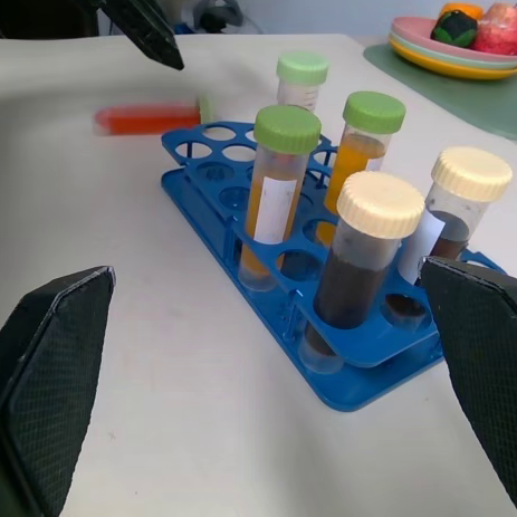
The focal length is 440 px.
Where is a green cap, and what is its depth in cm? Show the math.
Position in the image: (286, 128)
Endpoints: (255, 127), (319, 132)
Size in the image = √((319 - 255)² + (132 - 127)²) = 64 px
Physical size ≈ 3.3 cm
Depth = focal length · physical size / size in the image = 440 · 3.3 / 64 = 22.7 cm
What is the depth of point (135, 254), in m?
0.31
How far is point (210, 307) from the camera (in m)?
0.28
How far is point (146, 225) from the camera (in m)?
0.33
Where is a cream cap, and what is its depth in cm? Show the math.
Position in the image: (379, 203)
Endpoints: (342, 190), (419, 220)
Size in the image = √((419 - 342)² + (220 - 190)²) = 83 px
Physical size ≈ 3.3 cm
Depth = focal length · physical size / size in the image = 440 · 3.3 / 83 = 17.5 cm
